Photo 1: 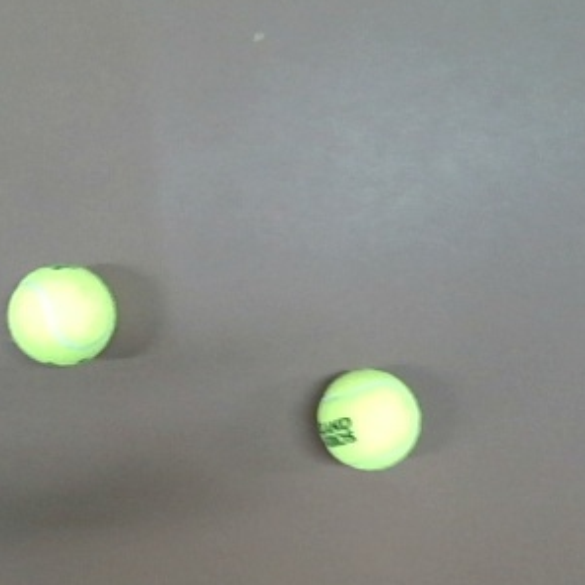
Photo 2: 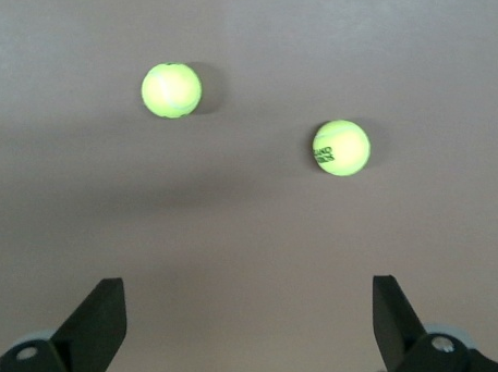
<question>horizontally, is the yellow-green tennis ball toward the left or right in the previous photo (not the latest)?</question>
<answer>left</answer>
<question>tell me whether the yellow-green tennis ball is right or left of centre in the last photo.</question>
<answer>left</answer>
